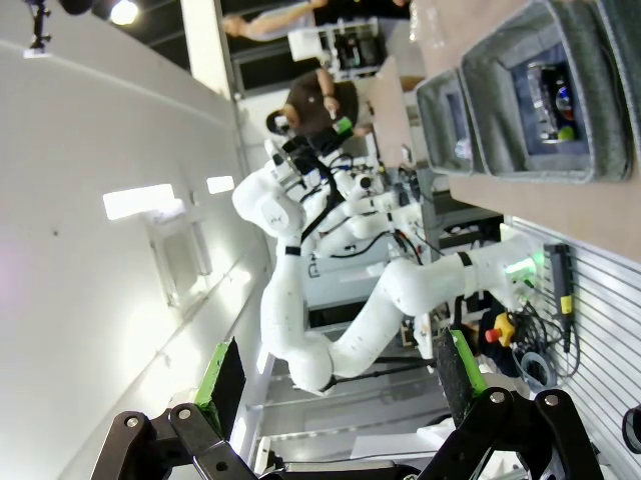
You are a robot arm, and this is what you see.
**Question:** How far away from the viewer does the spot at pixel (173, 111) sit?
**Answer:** Approx. 3.29m

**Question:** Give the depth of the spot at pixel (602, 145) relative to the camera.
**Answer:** Approx. 0.30m

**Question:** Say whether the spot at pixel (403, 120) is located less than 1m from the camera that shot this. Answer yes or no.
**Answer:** No

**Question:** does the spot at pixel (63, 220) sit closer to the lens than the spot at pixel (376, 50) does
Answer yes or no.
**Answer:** Yes

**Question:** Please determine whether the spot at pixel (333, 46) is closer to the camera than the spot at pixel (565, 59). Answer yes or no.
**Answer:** No

